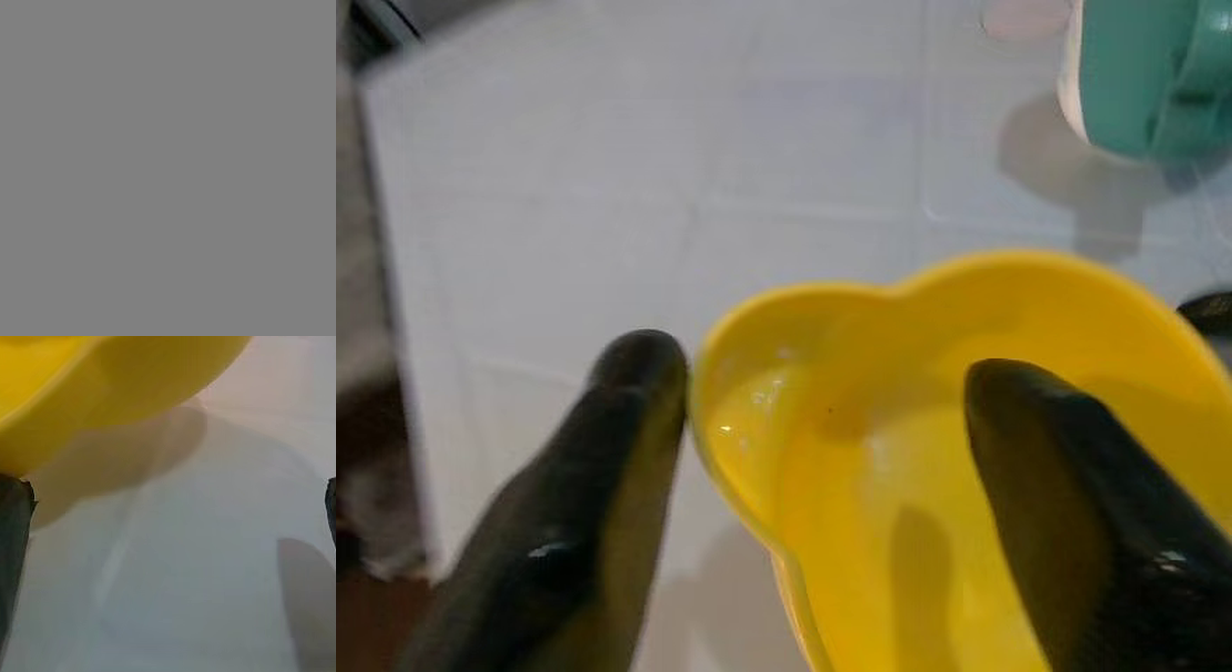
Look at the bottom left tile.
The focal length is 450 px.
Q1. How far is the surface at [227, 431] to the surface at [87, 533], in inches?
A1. ~2.9 in

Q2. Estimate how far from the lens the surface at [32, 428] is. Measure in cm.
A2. ~9.0 cm

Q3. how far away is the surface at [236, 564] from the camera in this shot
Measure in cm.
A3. ~11.7 cm

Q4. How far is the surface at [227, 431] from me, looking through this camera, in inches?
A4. ~6.6 in

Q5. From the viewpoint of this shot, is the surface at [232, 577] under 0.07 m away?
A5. no

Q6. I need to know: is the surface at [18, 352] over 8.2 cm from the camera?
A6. yes

